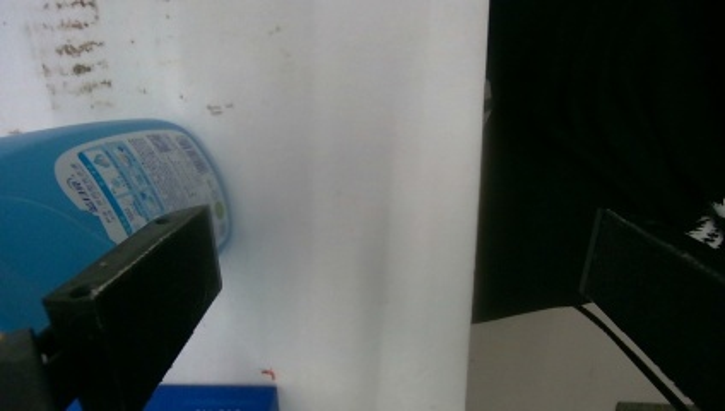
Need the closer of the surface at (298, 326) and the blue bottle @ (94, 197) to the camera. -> the blue bottle @ (94, 197)
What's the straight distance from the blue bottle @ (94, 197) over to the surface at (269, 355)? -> 175 millimetres
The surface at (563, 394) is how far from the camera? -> 1033 millimetres
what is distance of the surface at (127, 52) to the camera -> 216 millimetres
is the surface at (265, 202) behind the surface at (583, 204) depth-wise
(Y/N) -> N
